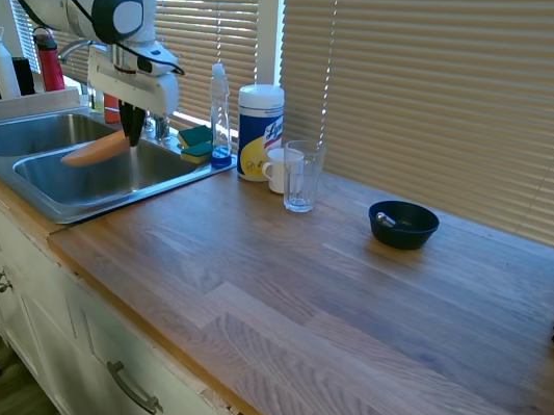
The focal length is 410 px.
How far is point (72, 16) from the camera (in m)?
0.580
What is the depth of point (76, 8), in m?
0.569
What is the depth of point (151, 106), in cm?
74.3
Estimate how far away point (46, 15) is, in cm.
60.9
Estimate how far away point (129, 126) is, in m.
0.808
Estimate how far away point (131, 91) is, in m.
0.749
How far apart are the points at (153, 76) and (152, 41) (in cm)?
5.8
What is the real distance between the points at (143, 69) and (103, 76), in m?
0.120
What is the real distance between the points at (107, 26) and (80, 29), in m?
0.043
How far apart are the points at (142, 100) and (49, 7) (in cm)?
20.2
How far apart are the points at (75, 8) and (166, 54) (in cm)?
17.1
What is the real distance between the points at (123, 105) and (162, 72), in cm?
14.0
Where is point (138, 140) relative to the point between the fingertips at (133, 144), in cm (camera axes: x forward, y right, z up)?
-0.4, 1.2, 0.6
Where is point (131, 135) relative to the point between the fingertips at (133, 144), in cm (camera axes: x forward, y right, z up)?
-2.6, 0.2, 1.1
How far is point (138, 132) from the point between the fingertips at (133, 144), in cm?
3.3
